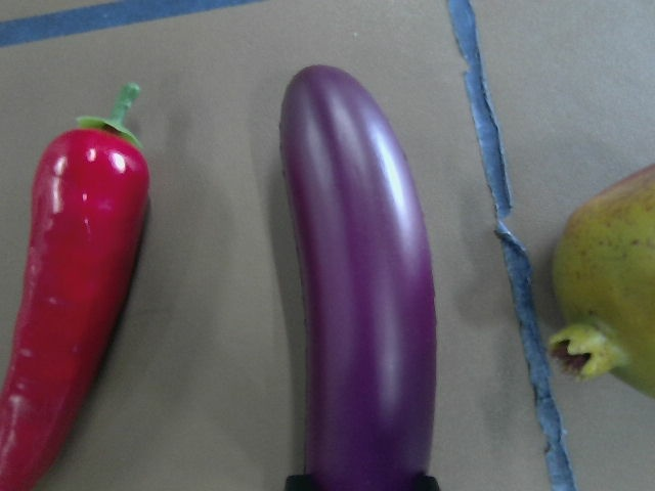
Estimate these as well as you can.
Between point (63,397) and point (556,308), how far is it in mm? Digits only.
174
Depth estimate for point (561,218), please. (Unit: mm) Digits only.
182
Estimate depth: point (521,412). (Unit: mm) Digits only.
176
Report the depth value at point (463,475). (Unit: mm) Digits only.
174
